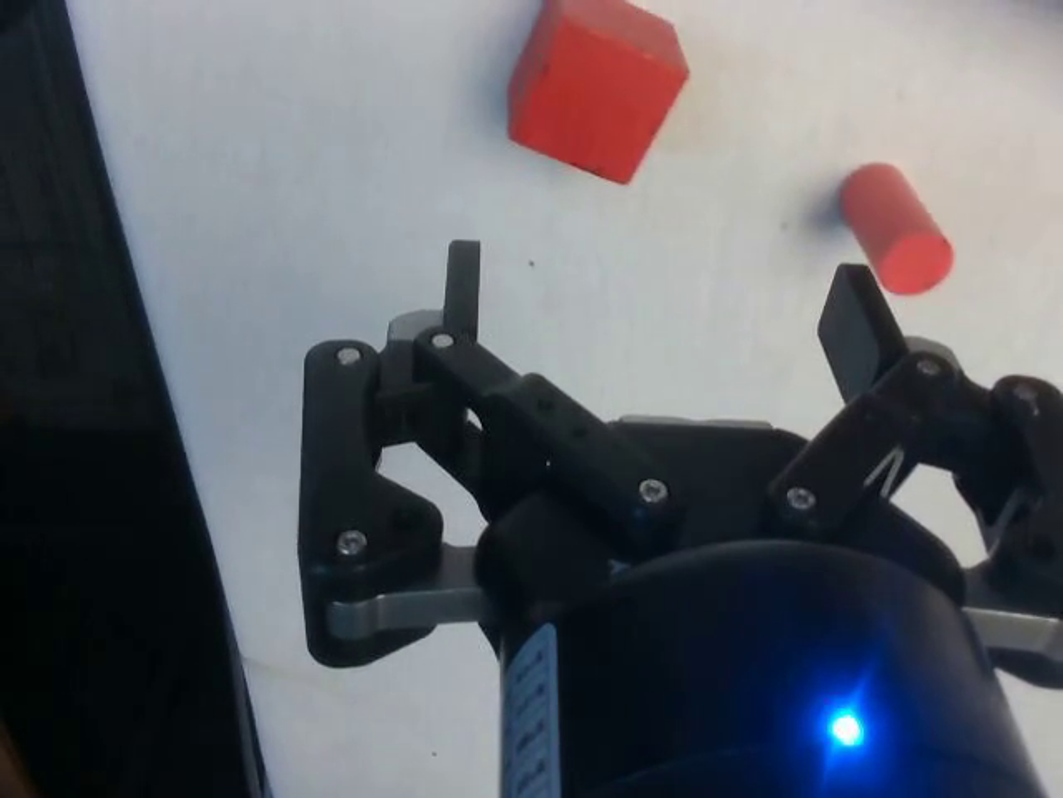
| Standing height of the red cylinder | 2.4 in |
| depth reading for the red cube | 13.9 in |
